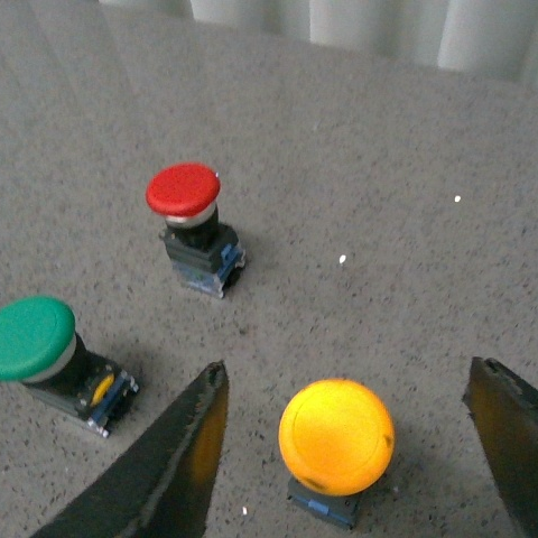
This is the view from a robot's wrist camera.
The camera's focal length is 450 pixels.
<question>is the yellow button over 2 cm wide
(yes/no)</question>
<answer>yes</answer>
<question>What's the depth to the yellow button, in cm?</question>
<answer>14.6 cm</answer>
